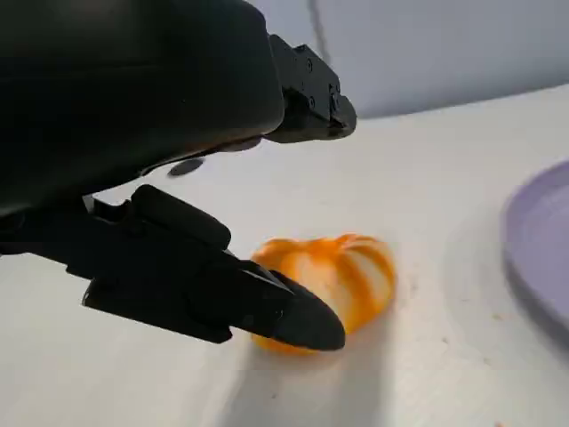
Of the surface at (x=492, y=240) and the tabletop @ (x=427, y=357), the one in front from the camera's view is the tabletop @ (x=427, y=357).
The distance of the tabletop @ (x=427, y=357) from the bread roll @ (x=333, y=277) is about 0.069m.
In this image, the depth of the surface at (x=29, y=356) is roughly 0.304m.
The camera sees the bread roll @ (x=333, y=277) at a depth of 0.217m.
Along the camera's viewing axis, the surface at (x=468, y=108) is 0.454m out.
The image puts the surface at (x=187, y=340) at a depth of 0.264m.
